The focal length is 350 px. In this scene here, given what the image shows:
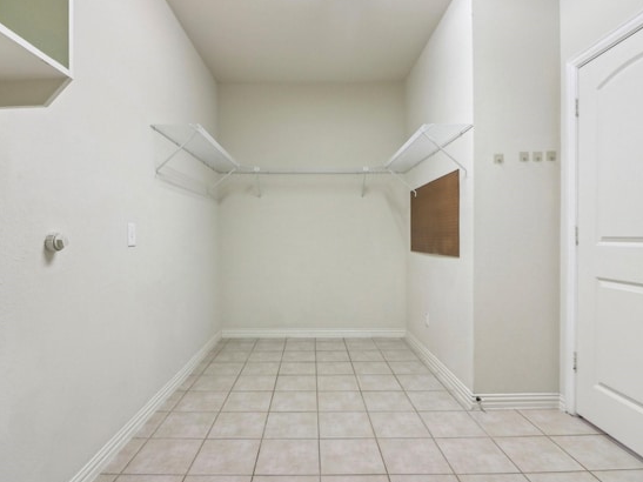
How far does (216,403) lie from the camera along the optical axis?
2232 millimetres

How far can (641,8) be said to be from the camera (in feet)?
5.36

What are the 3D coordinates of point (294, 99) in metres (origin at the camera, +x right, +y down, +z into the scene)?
(-0.29, -1.50, 3.69)

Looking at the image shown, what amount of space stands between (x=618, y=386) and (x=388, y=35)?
2.80 metres

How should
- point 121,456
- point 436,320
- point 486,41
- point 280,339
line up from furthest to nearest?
point 280,339, point 436,320, point 486,41, point 121,456

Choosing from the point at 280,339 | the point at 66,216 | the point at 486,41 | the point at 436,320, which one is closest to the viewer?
the point at 66,216

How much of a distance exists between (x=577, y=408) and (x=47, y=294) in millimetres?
2743

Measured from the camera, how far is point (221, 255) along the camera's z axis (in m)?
3.69

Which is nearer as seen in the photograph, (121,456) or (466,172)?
(121,456)

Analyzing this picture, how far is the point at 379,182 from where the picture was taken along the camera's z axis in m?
3.71

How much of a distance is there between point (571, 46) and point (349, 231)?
2.27 metres

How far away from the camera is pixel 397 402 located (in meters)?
2.26

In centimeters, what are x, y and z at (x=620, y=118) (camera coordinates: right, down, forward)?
(149, -61, 177)

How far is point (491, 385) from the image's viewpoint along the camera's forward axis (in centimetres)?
216

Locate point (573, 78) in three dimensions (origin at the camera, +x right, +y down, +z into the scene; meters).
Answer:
(1.46, -0.95, 2.05)

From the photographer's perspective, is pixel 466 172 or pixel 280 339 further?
pixel 280 339

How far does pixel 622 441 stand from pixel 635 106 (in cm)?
165

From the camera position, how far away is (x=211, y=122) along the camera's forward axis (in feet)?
11.3

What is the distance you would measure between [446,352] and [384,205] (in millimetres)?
1676

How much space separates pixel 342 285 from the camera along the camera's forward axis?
3713mm

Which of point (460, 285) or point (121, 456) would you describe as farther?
point (460, 285)

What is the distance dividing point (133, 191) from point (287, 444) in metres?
1.59

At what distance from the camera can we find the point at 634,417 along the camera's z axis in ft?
5.55
